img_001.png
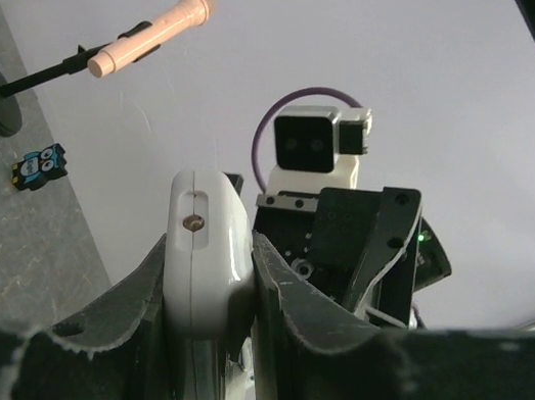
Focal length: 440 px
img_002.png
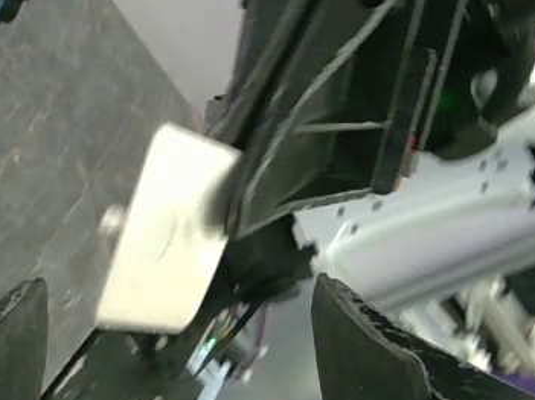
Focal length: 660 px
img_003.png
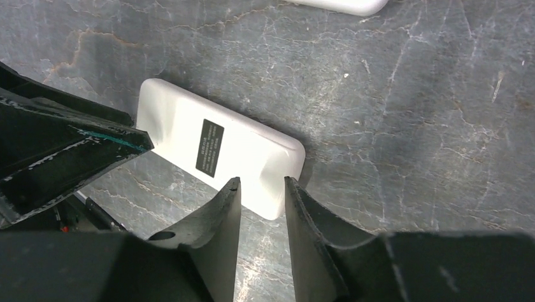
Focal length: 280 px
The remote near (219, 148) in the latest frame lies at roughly 17.7 cm from the camera.
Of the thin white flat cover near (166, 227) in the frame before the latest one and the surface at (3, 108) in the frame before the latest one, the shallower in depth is the thin white flat cover near (166, 227) in the frame before the latest one.
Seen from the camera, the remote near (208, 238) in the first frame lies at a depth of 10.2 cm.
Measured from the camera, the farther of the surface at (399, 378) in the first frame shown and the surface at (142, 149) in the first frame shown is the surface at (142, 149) in the first frame shown.
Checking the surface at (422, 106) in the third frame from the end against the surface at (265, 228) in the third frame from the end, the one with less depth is the surface at (265, 228) in the third frame from the end.
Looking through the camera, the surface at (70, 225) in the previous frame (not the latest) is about 56.6 cm away.
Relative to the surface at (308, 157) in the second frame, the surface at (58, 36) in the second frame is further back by 46.7 cm.
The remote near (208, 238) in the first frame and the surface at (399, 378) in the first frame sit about 7.0 cm from each other.
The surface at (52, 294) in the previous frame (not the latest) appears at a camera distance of 51.6 cm.
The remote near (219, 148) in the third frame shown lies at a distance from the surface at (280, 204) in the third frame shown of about 5.3 cm.
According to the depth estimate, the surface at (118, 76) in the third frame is 23.8 cm from the camera.
